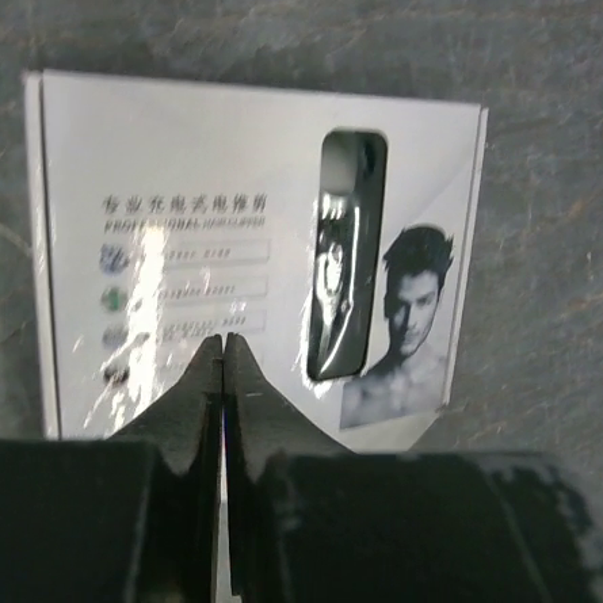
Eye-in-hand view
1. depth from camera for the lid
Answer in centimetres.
25.4 centimetres.
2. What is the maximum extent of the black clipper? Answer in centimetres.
14.8 centimetres.
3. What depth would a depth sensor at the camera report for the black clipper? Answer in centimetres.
31.2 centimetres.
